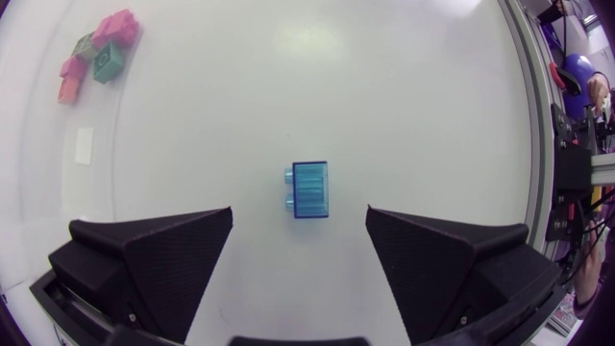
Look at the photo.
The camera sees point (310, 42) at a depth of sixteen centimetres.
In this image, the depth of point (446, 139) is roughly fifteen centimetres.
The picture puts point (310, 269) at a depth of fourteen centimetres.
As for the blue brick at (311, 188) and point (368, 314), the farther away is point (368, 314).
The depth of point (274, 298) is fourteen centimetres.
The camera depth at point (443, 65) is sixteen centimetres.
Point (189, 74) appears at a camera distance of sixteen centimetres.
